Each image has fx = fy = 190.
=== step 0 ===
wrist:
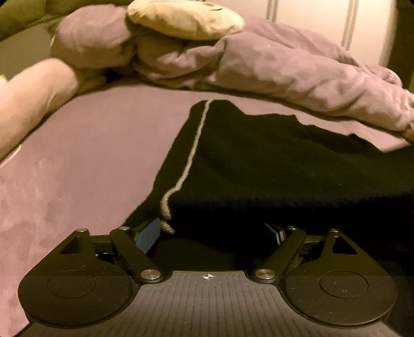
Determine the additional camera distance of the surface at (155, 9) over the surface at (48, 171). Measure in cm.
8.7
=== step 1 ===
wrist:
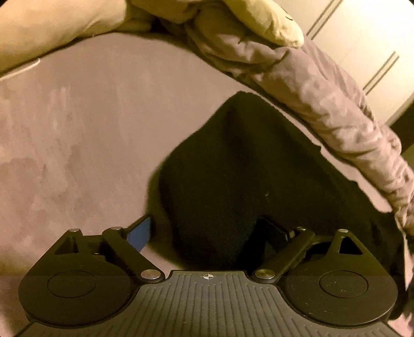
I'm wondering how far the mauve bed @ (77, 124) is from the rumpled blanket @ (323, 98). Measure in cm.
49.1
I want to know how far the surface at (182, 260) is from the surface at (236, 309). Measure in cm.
10.0
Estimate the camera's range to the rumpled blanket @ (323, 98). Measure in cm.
38.7
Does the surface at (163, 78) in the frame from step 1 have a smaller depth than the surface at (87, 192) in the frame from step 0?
No
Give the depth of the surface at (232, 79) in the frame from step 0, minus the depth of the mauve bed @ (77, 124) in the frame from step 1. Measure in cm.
22.9
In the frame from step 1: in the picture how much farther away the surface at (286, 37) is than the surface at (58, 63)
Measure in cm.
14.3
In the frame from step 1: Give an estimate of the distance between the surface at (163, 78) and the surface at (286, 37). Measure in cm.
30.8
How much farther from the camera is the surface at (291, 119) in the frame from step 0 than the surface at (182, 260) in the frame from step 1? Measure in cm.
18.2
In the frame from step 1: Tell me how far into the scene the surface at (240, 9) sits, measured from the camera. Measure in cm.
30.0
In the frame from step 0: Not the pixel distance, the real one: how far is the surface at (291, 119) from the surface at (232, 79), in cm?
16.5
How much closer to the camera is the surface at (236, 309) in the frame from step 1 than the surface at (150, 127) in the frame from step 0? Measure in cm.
26.2
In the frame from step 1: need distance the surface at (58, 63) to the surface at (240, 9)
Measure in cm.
36.4
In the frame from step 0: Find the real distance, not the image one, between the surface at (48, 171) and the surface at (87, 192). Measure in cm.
9.7
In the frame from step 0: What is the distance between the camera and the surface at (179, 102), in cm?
37.6
